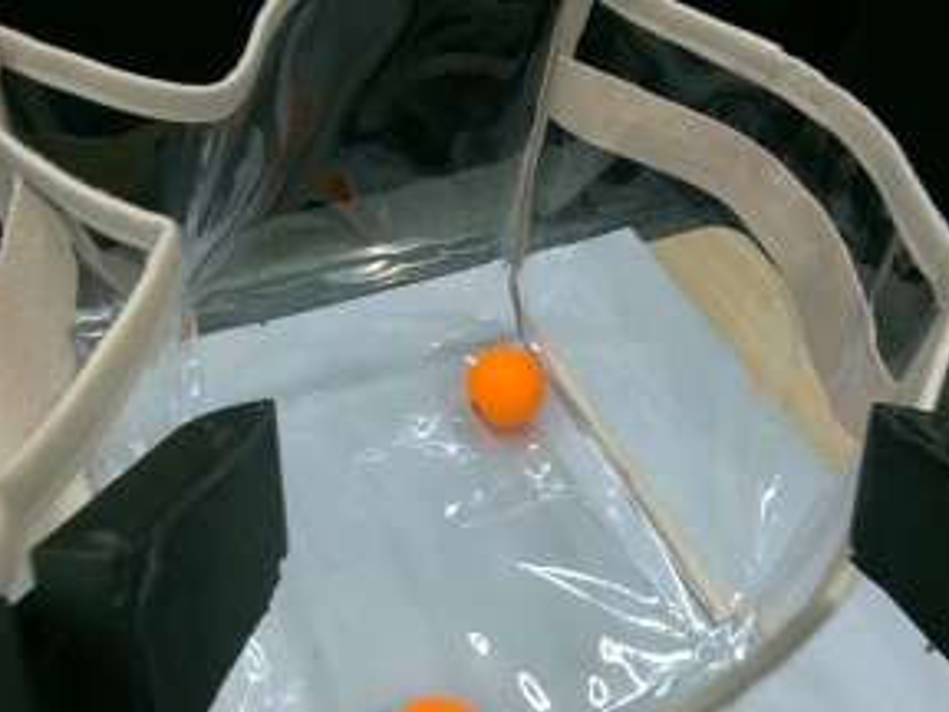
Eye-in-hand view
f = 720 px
Width-wise, the orange ball at pixel (x=502, y=377) comes in at 0.039 m.
